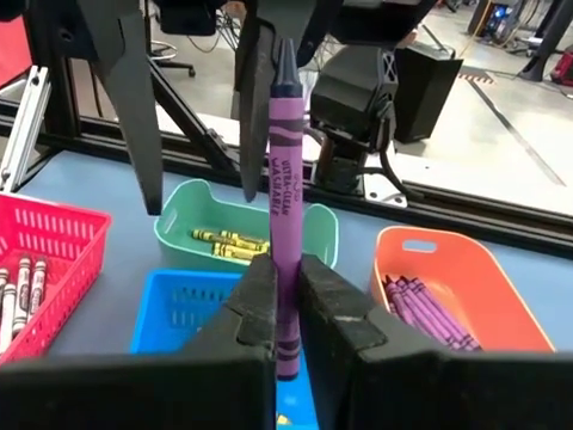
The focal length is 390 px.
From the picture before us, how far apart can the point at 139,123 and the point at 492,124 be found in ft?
11.043

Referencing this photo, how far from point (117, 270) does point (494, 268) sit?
1.095ft

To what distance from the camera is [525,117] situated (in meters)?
3.243

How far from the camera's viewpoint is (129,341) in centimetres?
29.1

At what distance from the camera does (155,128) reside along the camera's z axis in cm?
9.8

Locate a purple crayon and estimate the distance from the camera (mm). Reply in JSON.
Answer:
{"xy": [279, 179], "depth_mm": 95}

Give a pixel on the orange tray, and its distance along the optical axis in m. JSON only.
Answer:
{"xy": [470, 293], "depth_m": 0.369}

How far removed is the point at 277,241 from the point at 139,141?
4.4cm

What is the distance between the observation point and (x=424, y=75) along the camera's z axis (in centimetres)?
233.8

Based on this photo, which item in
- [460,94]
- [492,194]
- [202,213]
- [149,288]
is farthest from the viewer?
[460,94]

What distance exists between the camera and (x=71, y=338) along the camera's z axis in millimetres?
283

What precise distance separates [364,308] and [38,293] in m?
0.313

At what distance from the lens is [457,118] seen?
3.002 meters

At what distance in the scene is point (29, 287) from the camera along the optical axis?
30.1 cm

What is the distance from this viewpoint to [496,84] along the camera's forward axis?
3.876m

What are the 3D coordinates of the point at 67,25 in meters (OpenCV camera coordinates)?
(-0.069, -0.060, 0.115)

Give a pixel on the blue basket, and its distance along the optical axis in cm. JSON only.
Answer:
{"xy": [180, 311], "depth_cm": 29.4}

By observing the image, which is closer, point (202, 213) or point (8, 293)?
point (8, 293)

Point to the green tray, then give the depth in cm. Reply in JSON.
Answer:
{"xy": [240, 217], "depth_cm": 39.2}

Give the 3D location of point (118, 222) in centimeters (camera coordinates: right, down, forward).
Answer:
(-17.7, 0.8, 39.3)

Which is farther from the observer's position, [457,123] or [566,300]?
[457,123]
